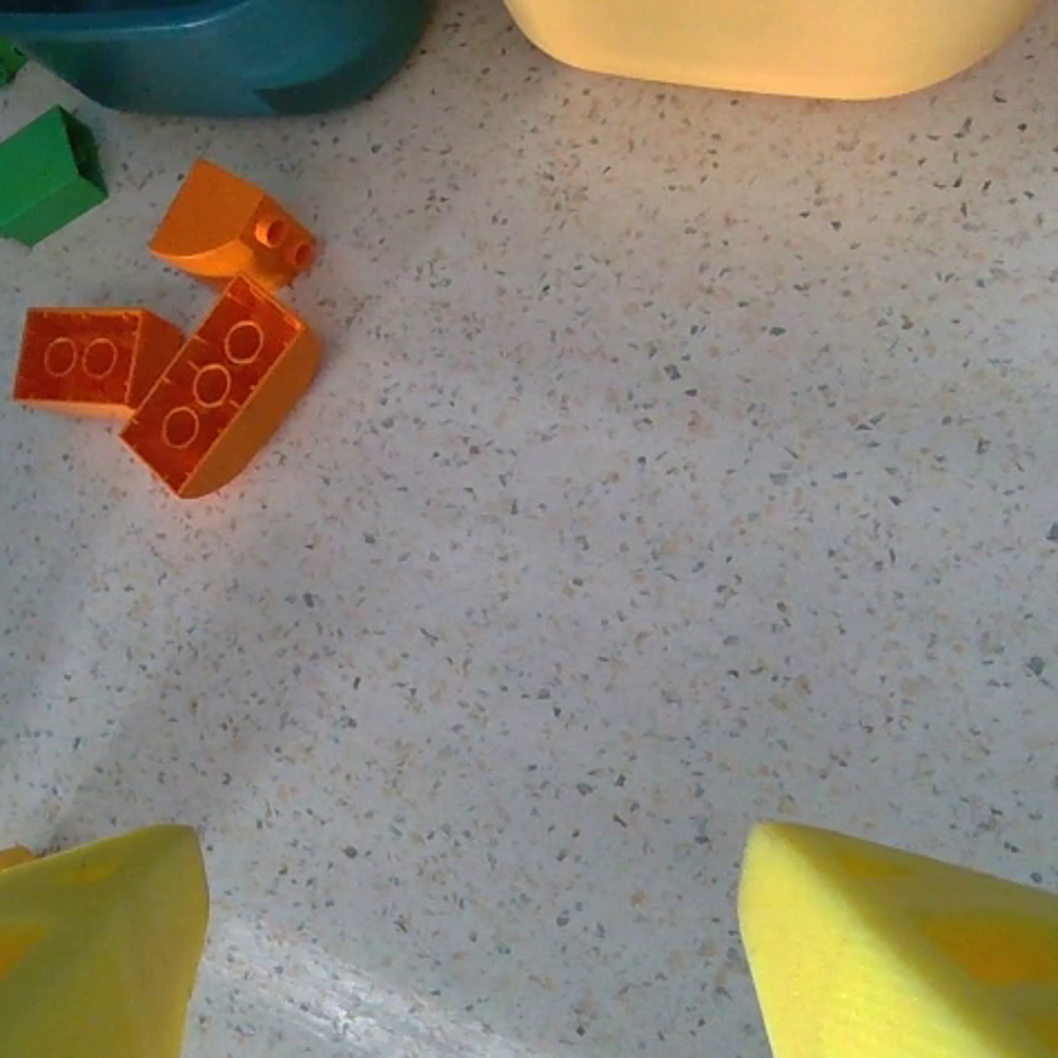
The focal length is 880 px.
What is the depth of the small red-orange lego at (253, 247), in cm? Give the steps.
Physical size ≈ 4.1 cm
Edge pixels: (174, 203), (298, 272)
Apparent size = √((298 − 174)² + (272 − 203)²) = 142 px
Depth = focal length × physical size / apparent size = 880 × 4.1 / 142 = 25.4 cm
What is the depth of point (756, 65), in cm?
21.3
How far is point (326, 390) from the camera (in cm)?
27.0
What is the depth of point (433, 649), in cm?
24.8
